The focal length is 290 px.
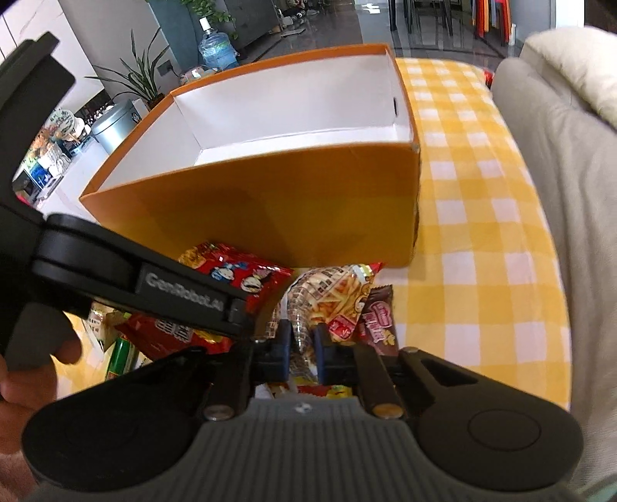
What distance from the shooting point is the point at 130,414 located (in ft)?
0.16

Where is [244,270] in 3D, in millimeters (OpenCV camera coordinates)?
(-46, 8, 217)

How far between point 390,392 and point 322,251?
16.0cm

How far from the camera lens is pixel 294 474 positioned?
0.127 ft

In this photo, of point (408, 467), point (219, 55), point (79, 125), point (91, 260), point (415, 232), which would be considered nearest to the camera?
point (408, 467)

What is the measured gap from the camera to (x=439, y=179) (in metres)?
0.26

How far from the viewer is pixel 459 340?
0.18 metres

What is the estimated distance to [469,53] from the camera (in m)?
1.43

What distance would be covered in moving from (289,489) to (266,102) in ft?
1.24

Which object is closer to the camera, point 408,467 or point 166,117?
point 408,467

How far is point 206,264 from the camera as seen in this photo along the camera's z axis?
0.22m

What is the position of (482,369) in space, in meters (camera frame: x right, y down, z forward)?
(0.121, 0.074, 0.160)

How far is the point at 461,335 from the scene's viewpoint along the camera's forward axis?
17.8 centimetres

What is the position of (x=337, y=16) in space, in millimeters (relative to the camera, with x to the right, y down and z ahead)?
(435, -3243, 2803)

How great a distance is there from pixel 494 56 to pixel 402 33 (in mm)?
884

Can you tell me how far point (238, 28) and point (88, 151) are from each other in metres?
1.87

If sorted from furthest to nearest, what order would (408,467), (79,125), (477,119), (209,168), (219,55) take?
(219,55), (79,125), (477,119), (209,168), (408,467)

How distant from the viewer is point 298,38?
90.41 inches

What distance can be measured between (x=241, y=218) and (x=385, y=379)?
0.521ft

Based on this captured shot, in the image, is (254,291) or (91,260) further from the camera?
(254,291)

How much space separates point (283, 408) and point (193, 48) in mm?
2834

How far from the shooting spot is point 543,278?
0.580ft

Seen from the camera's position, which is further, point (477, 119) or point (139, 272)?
point (477, 119)
